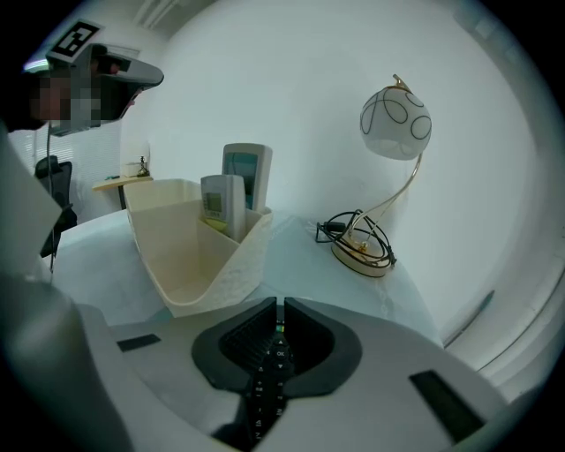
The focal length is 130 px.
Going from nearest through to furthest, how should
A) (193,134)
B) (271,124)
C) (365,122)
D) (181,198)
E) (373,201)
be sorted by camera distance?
1. (365,122)
2. (181,198)
3. (373,201)
4. (271,124)
5. (193,134)

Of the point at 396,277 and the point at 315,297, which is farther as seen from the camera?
the point at 396,277

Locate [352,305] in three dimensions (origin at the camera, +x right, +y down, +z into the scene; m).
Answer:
(0.103, 0.113, 0.166)

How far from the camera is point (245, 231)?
12.6 centimetres

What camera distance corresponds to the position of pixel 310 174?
0.435 meters

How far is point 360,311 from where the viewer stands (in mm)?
158

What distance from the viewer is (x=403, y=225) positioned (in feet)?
1.152

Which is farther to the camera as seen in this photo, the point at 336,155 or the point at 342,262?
the point at 336,155

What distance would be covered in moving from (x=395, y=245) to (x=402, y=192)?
23.0 centimetres

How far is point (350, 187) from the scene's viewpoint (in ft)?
1.296

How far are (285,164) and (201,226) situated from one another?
1.365 feet

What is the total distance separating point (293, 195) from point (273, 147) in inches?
7.84

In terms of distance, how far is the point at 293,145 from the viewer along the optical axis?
0.425 metres

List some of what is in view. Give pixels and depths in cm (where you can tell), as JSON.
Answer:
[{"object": "black remote control", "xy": [267, 382]}, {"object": "box", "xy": [177, 256], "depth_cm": 12.1}]

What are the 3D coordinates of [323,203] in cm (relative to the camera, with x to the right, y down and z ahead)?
(14.2, -8.8, 44.6)

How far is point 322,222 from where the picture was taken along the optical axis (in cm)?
46.5

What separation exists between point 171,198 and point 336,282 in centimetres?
34.9

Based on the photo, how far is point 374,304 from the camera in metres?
0.172
